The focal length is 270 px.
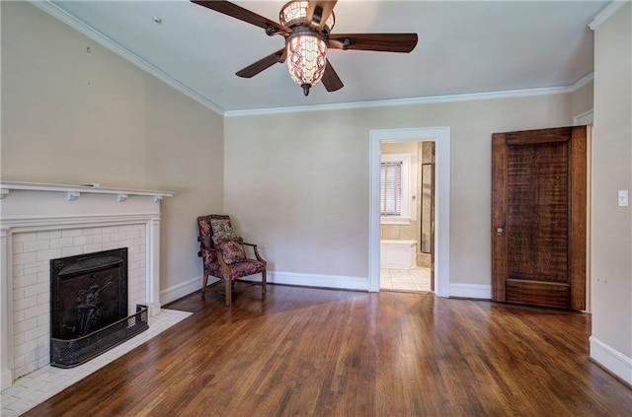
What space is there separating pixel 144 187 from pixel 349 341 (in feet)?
8.43

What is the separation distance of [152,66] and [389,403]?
367 cm

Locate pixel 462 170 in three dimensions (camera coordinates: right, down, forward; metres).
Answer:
(1.89, -0.50, 3.46)

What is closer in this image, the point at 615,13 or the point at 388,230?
the point at 615,13

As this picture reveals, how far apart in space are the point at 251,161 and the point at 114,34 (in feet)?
6.93

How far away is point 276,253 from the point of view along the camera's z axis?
406 centimetres

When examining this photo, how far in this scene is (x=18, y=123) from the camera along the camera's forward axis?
1.84 m

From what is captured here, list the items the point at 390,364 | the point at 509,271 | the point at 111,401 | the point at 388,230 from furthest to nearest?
1. the point at 388,230
2. the point at 509,271
3. the point at 390,364
4. the point at 111,401

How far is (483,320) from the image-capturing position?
2.80m

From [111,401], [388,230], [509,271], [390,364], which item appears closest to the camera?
[111,401]

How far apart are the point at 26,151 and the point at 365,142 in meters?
3.34

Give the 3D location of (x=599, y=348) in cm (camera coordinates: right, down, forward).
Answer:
(215, 106, 203)

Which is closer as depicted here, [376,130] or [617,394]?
[617,394]

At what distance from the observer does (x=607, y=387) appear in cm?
178

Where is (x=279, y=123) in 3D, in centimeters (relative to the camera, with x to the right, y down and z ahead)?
(-54, -127, 402)

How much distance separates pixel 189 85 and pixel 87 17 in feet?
3.91

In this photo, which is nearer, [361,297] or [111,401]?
[111,401]

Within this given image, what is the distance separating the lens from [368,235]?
146 inches

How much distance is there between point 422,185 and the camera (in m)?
5.45

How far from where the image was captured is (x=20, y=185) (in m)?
1.67

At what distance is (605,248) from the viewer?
78.7 inches

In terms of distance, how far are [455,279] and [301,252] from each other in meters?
2.11

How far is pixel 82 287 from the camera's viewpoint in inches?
85.4
